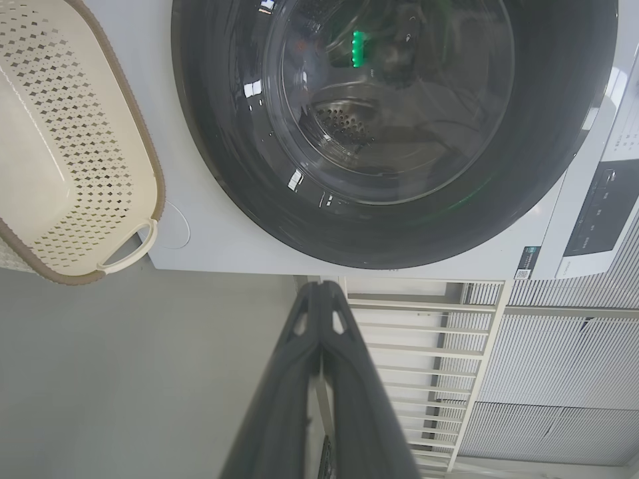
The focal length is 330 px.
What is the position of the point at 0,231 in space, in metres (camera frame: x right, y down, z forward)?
(-0.253, -0.006, 0.254)

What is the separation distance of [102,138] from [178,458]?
65.4cm

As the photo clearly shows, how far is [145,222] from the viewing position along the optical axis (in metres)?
0.446

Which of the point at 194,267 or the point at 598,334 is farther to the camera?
the point at 598,334

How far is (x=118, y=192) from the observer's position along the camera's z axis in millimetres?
456

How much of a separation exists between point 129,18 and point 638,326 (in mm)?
1896

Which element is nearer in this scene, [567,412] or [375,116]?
[375,116]

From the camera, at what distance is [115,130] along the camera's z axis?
0.415 meters

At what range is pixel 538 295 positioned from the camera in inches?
50.29

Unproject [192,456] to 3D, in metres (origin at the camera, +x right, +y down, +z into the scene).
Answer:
(-0.287, 0.495, 0.743)

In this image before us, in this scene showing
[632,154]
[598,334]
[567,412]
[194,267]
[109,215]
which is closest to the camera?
[632,154]

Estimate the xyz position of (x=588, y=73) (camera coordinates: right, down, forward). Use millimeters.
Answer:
(259, -160, 291)

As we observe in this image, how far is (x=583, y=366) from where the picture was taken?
4.737 feet

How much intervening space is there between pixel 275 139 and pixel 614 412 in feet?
7.277

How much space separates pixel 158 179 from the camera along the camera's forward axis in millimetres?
454

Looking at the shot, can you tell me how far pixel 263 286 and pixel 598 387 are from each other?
1.680 m

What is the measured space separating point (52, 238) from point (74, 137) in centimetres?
13.4

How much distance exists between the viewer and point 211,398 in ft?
2.729

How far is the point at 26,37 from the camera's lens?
331 millimetres

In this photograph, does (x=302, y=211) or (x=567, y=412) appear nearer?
(x=302, y=211)

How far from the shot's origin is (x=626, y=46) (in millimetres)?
295

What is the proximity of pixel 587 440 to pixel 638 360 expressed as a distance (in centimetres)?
74.0

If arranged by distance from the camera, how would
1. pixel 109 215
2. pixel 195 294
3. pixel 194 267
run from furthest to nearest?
pixel 195 294
pixel 194 267
pixel 109 215
